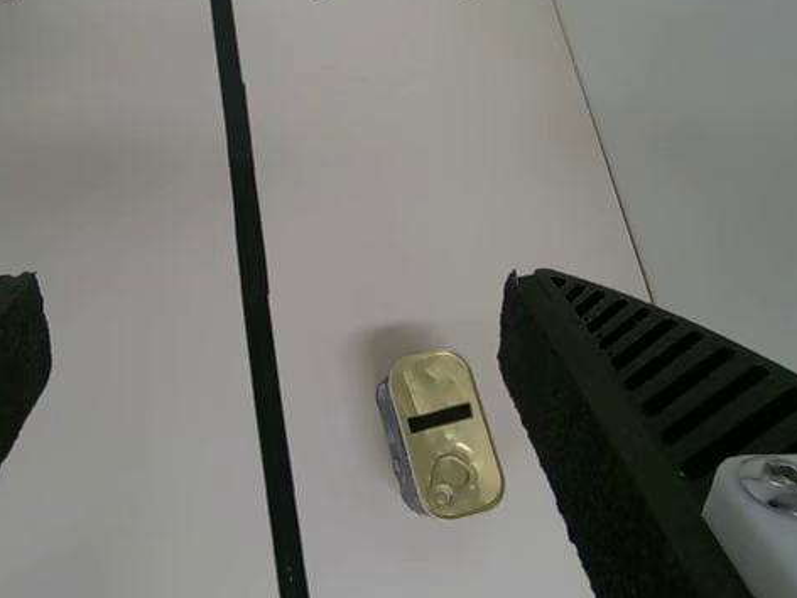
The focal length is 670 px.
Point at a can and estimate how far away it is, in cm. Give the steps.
Position in the image: (443, 451)
Edge pixels: (412, 354), (461, 516)
Size in the image = √((461 - 412)² + (516 - 354)²) = 169 px
True size ≈ 10.0 cm
Depth = focal length · true size / size in the image = 670 · 10.0 / 169 = 39.6 cm
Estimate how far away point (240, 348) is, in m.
0.455
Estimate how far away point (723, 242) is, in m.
0.454
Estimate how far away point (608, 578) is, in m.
0.075
